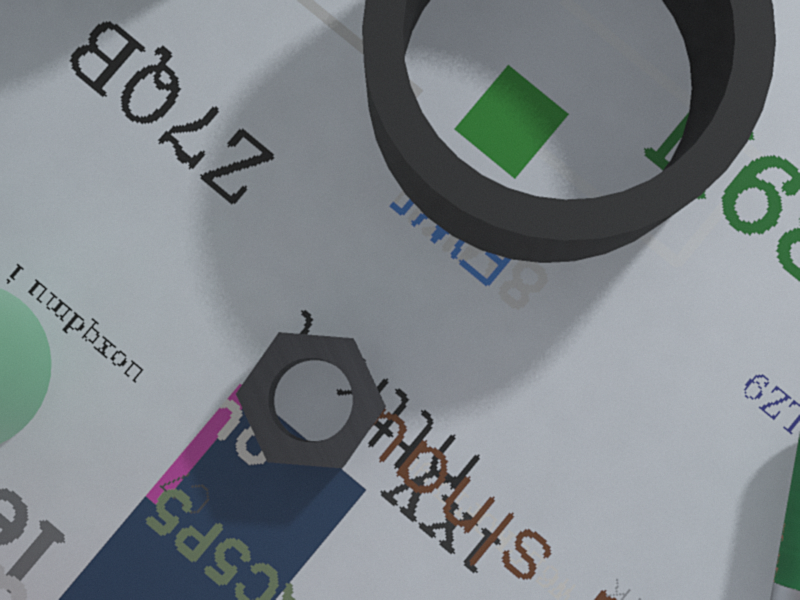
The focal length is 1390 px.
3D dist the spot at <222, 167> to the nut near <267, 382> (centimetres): 6.1
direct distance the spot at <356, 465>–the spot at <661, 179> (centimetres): 10.8
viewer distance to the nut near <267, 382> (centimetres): 34.3
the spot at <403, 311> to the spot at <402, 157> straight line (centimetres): 5.6
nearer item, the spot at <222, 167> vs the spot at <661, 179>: spot at <661, 179>
